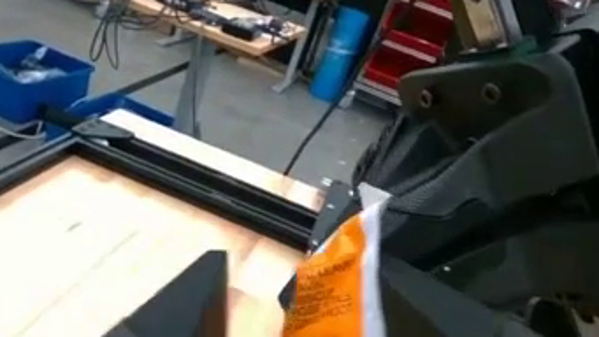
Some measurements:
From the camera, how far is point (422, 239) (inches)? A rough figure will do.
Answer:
5 inches from the camera.
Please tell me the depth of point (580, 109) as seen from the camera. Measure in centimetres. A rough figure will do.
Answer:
About 13 centimetres.
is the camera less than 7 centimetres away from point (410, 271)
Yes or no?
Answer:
No.
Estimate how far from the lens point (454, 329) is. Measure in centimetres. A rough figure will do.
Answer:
About 7 centimetres from the camera.
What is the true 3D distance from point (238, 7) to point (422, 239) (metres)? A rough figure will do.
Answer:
About 2.15 metres apart.
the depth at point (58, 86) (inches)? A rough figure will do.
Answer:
100 inches or so.
